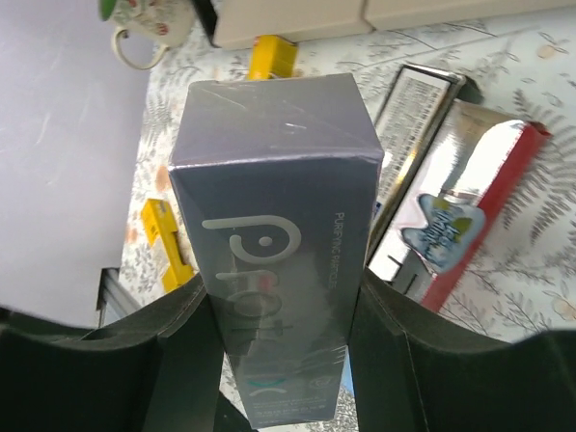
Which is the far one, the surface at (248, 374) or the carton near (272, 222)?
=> The surface at (248, 374), by depth.
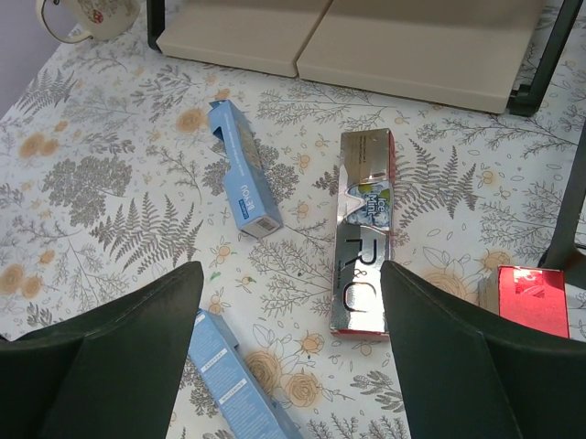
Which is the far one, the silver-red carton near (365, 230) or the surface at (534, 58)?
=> The surface at (534, 58), by depth.
